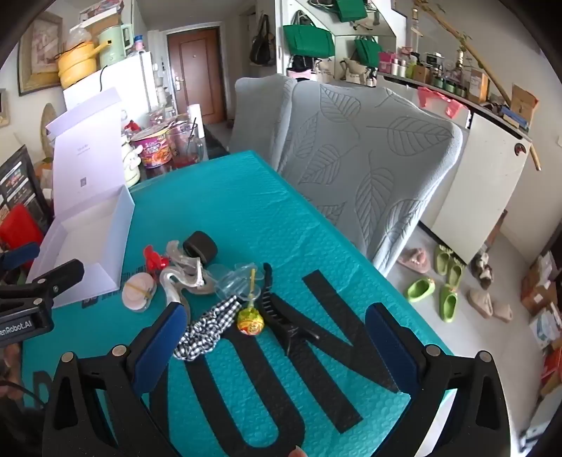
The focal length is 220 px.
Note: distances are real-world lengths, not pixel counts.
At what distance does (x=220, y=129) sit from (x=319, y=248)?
3.562 m

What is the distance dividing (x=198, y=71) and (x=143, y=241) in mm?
3898

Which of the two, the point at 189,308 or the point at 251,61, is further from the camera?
the point at 251,61

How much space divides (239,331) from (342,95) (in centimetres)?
53.4

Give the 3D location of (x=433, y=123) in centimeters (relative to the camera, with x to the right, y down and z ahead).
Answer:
(28.3, -20.9, 27.0)

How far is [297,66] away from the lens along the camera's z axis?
1440 mm

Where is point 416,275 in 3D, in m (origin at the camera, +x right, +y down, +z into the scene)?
(0.861, 0.218, 1.109)

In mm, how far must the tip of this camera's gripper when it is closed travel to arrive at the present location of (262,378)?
107

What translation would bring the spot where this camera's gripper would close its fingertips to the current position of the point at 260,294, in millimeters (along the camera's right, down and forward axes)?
(-18, 21, 93)

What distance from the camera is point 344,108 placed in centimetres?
42.2

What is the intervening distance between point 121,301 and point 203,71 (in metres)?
4.021

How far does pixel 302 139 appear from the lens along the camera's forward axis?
508mm

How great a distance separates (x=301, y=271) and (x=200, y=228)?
173 mm

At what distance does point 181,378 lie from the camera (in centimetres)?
17.3

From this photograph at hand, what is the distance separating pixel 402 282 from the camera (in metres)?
1.099

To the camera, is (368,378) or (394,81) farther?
(394,81)

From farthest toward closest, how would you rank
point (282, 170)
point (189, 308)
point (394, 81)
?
1. point (394, 81)
2. point (282, 170)
3. point (189, 308)

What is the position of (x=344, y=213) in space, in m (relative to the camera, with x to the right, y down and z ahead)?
(0.148, -0.058, 0.451)

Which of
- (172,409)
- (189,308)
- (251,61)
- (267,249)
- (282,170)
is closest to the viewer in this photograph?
(172,409)

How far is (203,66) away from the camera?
8.796 ft

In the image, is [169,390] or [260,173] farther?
[260,173]

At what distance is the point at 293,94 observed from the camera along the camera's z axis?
0.475m

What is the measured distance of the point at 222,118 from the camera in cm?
348.0

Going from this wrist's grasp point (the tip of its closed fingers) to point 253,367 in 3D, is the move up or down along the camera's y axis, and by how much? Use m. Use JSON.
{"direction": "down", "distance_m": 0.088}

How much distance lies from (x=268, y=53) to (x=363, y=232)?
211.6 centimetres

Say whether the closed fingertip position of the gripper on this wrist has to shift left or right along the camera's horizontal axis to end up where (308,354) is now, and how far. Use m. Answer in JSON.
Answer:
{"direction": "right", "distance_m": 0.031}

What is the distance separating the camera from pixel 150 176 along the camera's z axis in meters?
0.519
